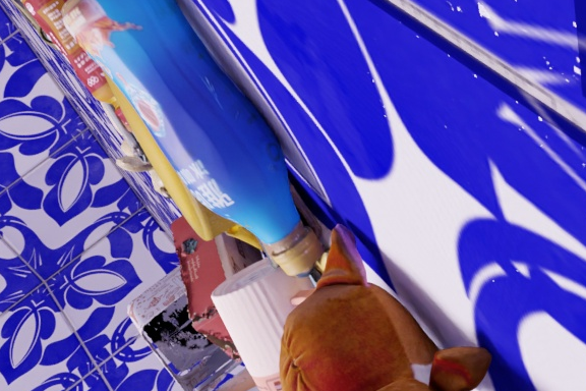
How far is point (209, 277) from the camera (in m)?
0.925
